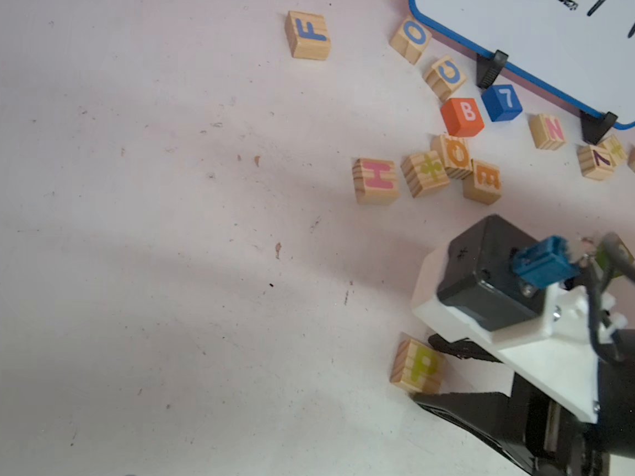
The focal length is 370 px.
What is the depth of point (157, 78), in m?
0.249
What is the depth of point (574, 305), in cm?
14.9
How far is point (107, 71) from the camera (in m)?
0.237
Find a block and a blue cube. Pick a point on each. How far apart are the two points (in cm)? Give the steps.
Block: pixel (306, 27), depth: about 28.9 cm
Blue cube: pixel (501, 96), depth: about 35.6 cm
Gap in the image plane: about 18.6 cm
Depth gap = 35.6 - 28.9 = 6.7 cm
Distance = sqrt(gap in the image plane^2 + depth gap^2) = sqrt(18.6^2 + 6.7^2) = 19.8 cm
